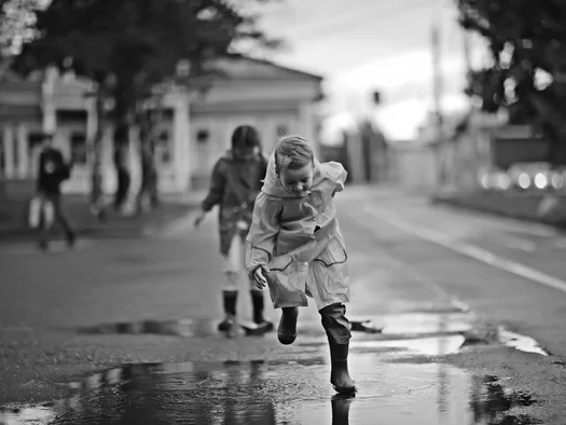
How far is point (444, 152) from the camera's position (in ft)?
230

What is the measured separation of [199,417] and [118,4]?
2362 cm

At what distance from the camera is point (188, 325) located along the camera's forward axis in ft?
36.1

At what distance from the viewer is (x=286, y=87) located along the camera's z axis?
6234 centimetres

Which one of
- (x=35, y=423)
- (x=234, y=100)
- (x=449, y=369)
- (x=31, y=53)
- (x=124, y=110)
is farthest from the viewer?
(x=234, y=100)

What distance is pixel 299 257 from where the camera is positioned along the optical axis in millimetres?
7371

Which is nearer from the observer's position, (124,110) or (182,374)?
(182,374)

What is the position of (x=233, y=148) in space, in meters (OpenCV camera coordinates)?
(-0.41, -0.53, 10.39)

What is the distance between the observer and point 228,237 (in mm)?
10556

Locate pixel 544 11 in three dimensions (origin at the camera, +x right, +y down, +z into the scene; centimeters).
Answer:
(576, -442, 2787)

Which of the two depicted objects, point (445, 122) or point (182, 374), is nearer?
point (182, 374)

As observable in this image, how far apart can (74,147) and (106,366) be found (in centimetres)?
5363

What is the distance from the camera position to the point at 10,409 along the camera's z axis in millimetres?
6930

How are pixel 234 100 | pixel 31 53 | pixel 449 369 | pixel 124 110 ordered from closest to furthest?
1. pixel 449 369
2. pixel 31 53
3. pixel 124 110
4. pixel 234 100

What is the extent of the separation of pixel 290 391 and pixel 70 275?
32.3ft

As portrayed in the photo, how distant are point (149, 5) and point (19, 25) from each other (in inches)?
148

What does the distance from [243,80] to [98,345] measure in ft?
173

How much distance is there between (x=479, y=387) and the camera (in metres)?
7.26

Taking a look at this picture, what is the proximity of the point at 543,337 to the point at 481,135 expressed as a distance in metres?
56.9

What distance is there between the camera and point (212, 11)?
35874 mm

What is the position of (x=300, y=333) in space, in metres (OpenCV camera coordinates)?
(0.14, 0.97, 10.17)

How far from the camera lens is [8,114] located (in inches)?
2369

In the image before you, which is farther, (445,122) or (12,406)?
(445,122)
